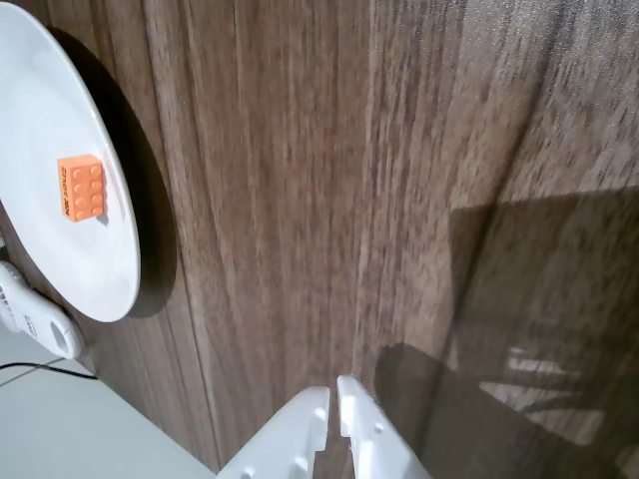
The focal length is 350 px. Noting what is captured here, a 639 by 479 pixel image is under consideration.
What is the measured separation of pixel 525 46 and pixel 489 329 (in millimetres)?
81

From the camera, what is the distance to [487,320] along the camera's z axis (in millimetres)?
113

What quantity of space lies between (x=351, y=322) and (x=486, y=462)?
73 millimetres

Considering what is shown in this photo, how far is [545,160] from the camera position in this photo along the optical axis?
8.9 cm

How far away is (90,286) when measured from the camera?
0.835 ft

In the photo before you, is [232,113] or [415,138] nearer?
[415,138]

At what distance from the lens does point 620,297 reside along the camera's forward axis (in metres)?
0.09

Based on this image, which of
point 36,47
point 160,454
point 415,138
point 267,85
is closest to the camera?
point 415,138

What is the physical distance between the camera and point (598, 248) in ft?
0.29

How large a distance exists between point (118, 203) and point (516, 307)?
197 millimetres

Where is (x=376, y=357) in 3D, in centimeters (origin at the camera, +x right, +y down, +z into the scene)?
(3.6, 4.0, 14.6)

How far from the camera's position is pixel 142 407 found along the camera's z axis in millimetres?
344

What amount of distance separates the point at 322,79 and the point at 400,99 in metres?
0.03

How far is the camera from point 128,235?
187 millimetres

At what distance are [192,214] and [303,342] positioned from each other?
0.09 m

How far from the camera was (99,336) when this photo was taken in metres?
0.34

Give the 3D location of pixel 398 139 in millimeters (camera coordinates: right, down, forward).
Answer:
(33, -38, 108)

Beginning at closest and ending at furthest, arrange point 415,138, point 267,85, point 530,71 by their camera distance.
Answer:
point 530,71
point 415,138
point 267,85

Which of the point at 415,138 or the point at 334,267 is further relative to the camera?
the point at 334,267

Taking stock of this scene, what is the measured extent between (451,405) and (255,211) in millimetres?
112

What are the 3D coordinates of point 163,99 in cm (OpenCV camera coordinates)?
(-6.0, -7.6, 16.2)

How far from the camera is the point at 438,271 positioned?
116 mm
